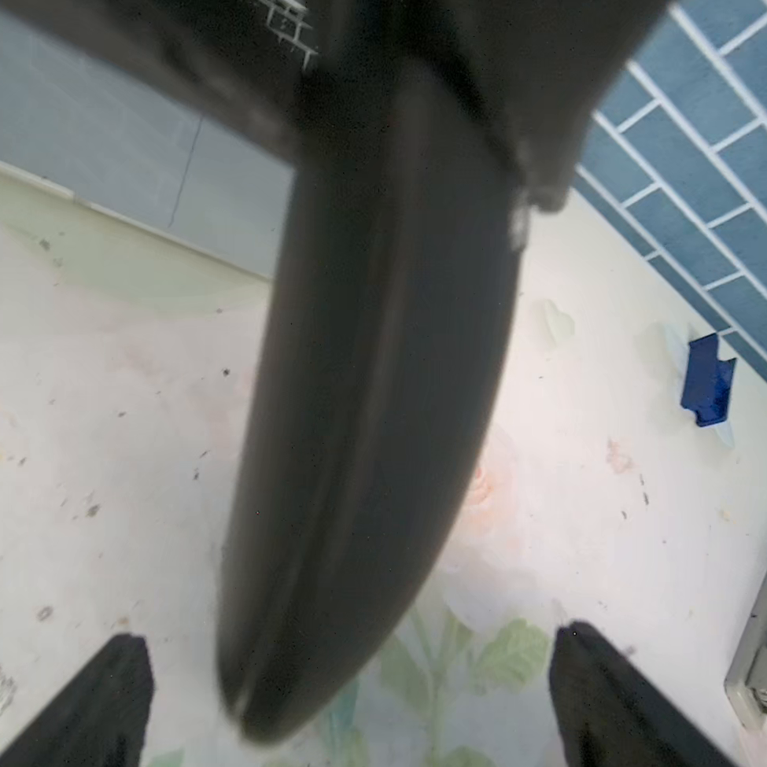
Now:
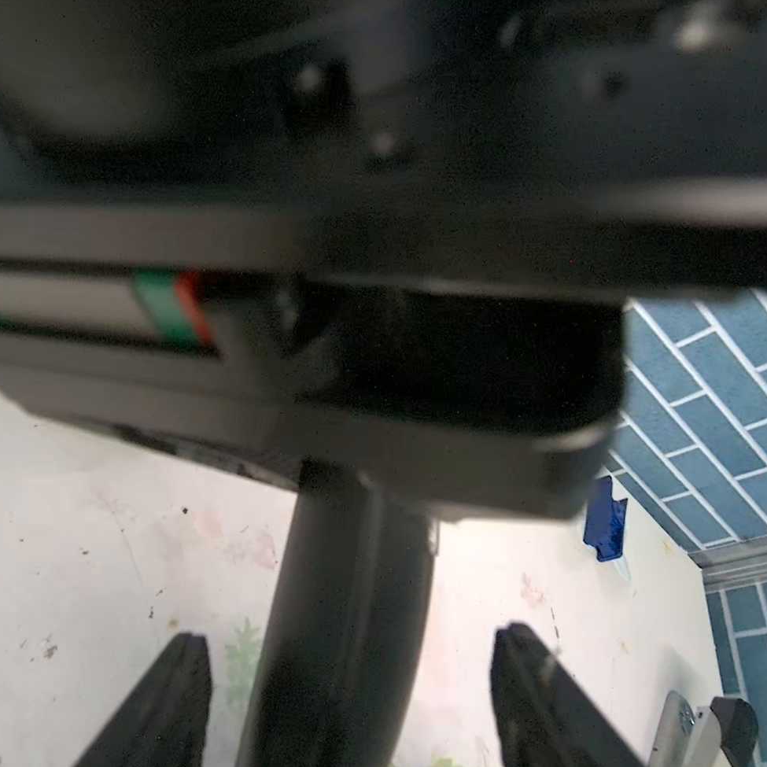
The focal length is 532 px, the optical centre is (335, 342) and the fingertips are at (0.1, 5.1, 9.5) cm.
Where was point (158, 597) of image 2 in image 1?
[202, 459]
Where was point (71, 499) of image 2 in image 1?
[102, 361]
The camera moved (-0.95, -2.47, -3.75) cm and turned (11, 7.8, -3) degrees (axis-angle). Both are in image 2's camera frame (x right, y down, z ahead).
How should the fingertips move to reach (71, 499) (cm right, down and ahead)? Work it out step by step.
Match in image 1: (102, 361)
Lens distortion: small
Corrected for the turn = (102, 361) rotated by (-11, -7.8, 3) degrees = (-1, 455)
Parallax in x = -1 - 71 = -72 px
Pixels from centre = -1 - 335 = -336 px
Depth = (focal length * move right - pixels from centre * move ahead) / parallax = (532 * (-0.95) - (-336) * (-3.75)) / (-72) = (-505.4 - 1260) / (-72) = -1765.4 / (-72) = 24.5 cm
Right of the camera: about -12.1 cm
Down from the camera: about 6.8 cm
From the fingertips = (right, down, depth) - fingertips = (-12.1, 6.8, 24.5) - (0.1, 5.1, 9.5) = (-12.2, 1.7, 15.0) cm
If I closed now, would that point be between the fingertips? no
